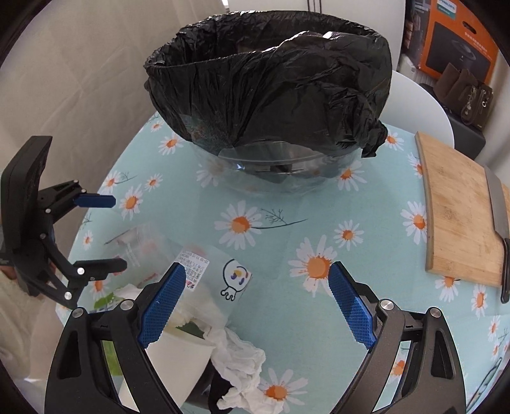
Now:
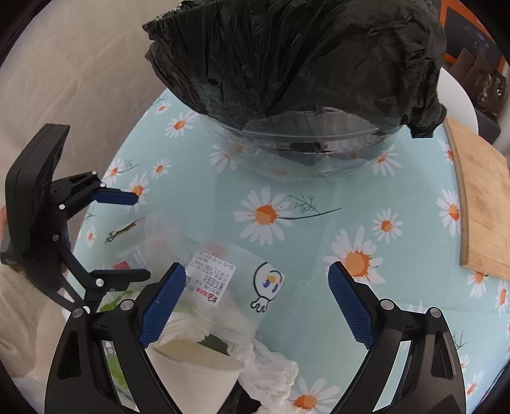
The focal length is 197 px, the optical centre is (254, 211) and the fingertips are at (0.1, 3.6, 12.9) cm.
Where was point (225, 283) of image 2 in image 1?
[200, 273]
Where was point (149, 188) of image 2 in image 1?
[142, 199]
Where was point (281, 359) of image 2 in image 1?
[250, 347]
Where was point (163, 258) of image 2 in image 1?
[153, 258]
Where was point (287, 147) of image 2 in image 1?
[255, 169]
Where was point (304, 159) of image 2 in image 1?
[271, 178]
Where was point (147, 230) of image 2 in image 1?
[139, 235]
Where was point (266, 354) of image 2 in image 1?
[237, 341]
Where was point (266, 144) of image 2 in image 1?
[237, 167]
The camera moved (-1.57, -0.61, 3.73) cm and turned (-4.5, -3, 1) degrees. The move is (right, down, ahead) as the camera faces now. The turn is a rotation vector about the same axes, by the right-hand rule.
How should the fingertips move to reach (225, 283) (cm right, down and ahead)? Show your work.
In image 1: (200, 273)
Lens distortion: small
Without the rotation = (200, 273) rotated by (4.5, 3, -1) degrees = (213, 257)
Shift in y = 257 - 283 = -26 px
Pixels from centre = 257 - 211 = 46 px
Depth = (focal length × move down - pixels from centre × move ahead) / shift = (197 × (-0.61) - 46 × 3.73) / (-26) = (-120.17 - 171.58) / (-26) = -291.75 / (-26) = 11.2 cm
Right of the camera ≈ -1.8 cm
Down from the camera ≈ 4.3 cm
From the fingertips = (right, down, depth) - fingertips = (-1.8, 4.3, 11.2) - (0.1, 3.6, 12.9) = (-1.9, 0.7, -1.7) cm
Between the fingers? yes
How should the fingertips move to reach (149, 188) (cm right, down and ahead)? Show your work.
In image 1: (142, 199)
Lens distortion: too large to triangulate
Estimated depth ≈ 25.8 cm
Right of the camera ≈ -15.4 cm
Down from the camera ≈ -3.4 cm
From the fingertips = (right, down, depth) - fingertips = (-15.4, -3.4, 25.8) - (0.1, 3.6, 12.9) = (-15.5, -7.0, 12.9) cm
Between the fingers? no
